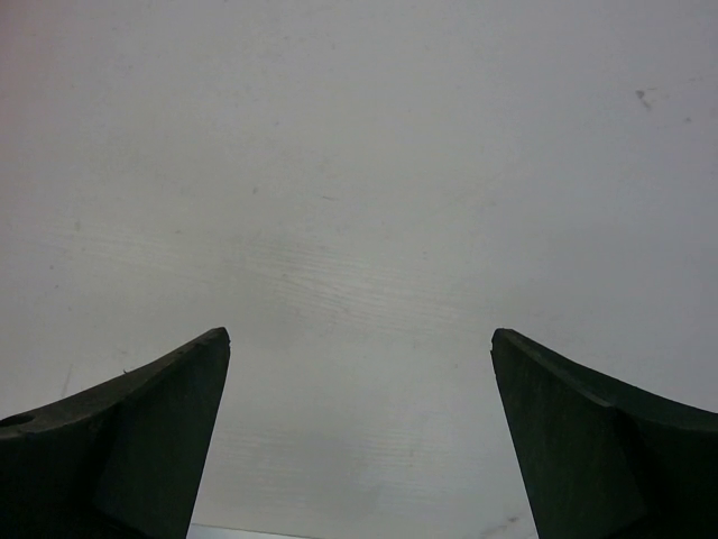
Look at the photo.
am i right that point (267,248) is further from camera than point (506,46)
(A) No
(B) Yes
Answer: (A)
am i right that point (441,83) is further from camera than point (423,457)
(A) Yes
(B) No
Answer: (A)
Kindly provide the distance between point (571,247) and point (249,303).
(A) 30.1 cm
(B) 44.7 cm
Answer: (A)
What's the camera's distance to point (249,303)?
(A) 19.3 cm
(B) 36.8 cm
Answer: (B)
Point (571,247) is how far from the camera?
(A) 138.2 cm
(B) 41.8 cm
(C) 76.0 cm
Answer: (B)
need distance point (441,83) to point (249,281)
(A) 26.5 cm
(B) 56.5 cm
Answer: (A)
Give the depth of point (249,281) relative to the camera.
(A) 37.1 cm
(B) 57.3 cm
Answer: (A)
